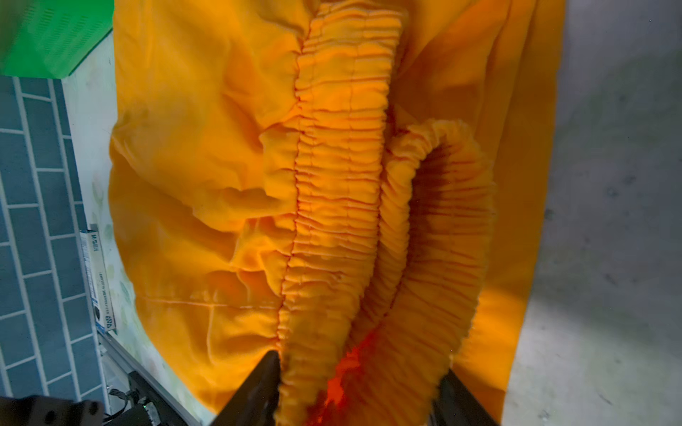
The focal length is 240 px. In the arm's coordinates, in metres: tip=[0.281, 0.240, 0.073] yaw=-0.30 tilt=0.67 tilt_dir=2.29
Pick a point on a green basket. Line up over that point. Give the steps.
Green basket: pixel (62, 27)
Spot straight below the gripper: (344, 359)
Offset right in the image ≈ -0.381 m
Offset up in the image ≈ 0.230 m
Image right, in the arm's axes = (cos(yaw), sin(yaw)) = (cos(-0.30), sin(-0.30)) = (0.955, -0.296)
Image up, in the arm's axes = (-sin(yaw), cos(yaw)) = (0.296, 0.955)
Move = offset right · image right + offset up · image up = -0.381 · (0.955, -0.296) + 0.230 · (0.296, 0.955) = (-0.296, 0.332) m
Goal = tip + move = (0.281, 0.240) + (-0.296, 0.332) = (-0.015, 0.572) m
Distance to move = √((-0.296)² + 0.332²) = 0.445 m
Lined up already (within 0.02 m)? 0.445 ≥ 0.02, so no
